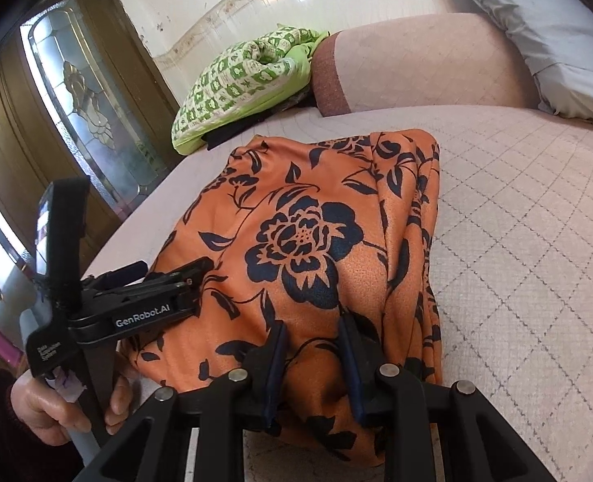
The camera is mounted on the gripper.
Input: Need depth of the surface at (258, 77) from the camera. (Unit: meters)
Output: 0.420 m
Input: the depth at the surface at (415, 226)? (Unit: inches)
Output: 4.6 in
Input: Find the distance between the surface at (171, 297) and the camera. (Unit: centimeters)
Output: 13.1 cm
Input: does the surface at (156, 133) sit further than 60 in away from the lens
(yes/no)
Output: no
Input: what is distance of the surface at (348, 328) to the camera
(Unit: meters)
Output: 0.091 m
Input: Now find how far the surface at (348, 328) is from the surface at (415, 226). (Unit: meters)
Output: 0.064 m
